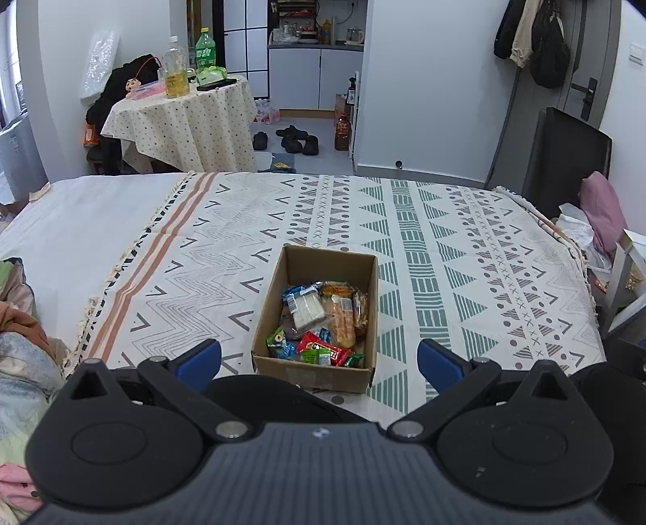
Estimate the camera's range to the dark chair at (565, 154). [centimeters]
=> 68.3
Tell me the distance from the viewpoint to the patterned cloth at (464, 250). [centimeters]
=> 63.3
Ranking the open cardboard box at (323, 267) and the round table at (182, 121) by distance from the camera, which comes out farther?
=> round table
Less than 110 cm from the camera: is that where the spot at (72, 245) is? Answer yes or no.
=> Yes.
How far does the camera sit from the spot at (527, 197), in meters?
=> 0.805
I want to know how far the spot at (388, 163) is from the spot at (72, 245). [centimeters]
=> 170.8
